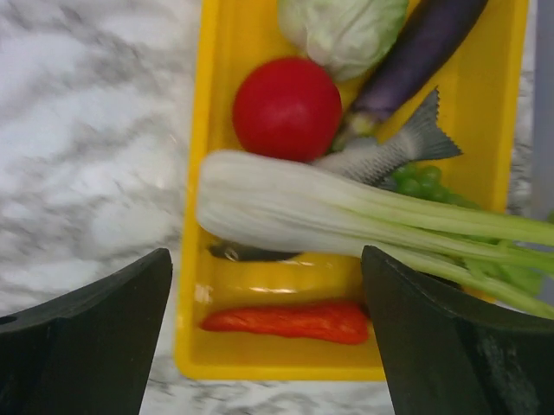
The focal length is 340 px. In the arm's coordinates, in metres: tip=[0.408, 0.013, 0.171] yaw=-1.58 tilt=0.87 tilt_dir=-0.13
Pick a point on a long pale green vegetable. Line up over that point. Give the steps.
Long pale green vegetable: at (260, 202)
Going straight down, the gripper lands at: (255, 239)
Error right in the picture ≈ 0.003 m
Error up in the picture ≈ 0.023 m
Picture right, in the arm's axes = (cos(yaw), sin(yaw)) = (cos(-1.58), sin(-1.58)) = (-0.009, -1.000)
Picture up, in the arm's axes = (-sin(yaw), cos(yaw)) = (1.000, -0.009)
Move = error right · picture right + error up · picture up = 0.003 · (-0.009, -1.000) + 0.023 · (1.000, -0.009) = (0.023, -0.003) m
Goal = tip + move = (0.408, 0.013) + (0.023, -0.003) = (0.431, 0.010) m
Distance to move = √(0.023² + (-0.003)²) = 0.023 m
Lined up to begin with (within 0.02 m)? 0.023 ≥ 0.02, so no
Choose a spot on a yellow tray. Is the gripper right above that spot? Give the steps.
Yellow tray: at (478, 82)
Going straight down, the gripper lands at: (255, 239)
Error right in the picture ≈ 0.198 m
Error up in the picture ≈ 0.126 m
Picture right, in the arm's axes = (cos(yaw), sin(yaw)) = (cos(-1.58), sin(-1.58)) = (-0.009, -1.000)
Picture up, in the arm's axes = (-sin(yaw), cos(yaw)) = (1.000, -0.009)
Move = error right · picture right + error up · picture up = 0.198 · (-0.009, -1.000) + 0.126 · (1.000, -0.009) = (0.124, -0.199) m
Goal = tip + move = (0.408, 0.013) + (0.124, -0.199) = (0.532, -0.186) m
Distance to move = √(0.124² + (-0.199)²) = 0.234 m
Lined up (within 0.02 m)? 0.234 ≥ 0.02, so no
